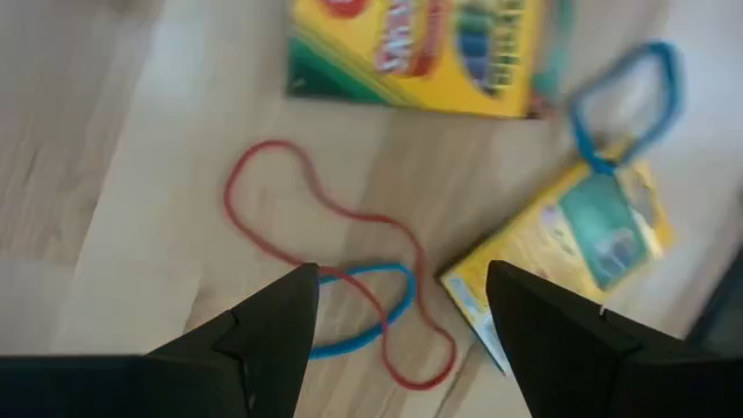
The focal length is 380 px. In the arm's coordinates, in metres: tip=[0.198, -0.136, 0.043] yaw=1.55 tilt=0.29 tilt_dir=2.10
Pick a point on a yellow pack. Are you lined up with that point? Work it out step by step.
Yellow pack: at (426, 53)
Spot straight below the gripper: (365, 232)
Error right in the image ≈ 0.021 m
Error up in the image ≈ 0.070 m
Image right, in the arm's axes = (cos(yaw), sin(yaw)) = (cos(1.55), sin(1.55)) = (0.021, 1.000)
Image up, in the arm's axes = (-sin(yaw), cos(yaw)) = (-1.000, 0.021)
Move = error right × image right + error up × image up = 0.021 × (0.021, 1.000) + 0.070 × (-1.000, 0.021) = (-0.070, 0.022) m
Target = tip + move = (0.198, -0.136) + (-0.070, 0.022) = (0.128, -0.114) m
Distance to move = √((-0.070)² + 0.022²) = 0.073 m
Lined up (within 0.02 m)? 0.073 ≥ 0.02, so no
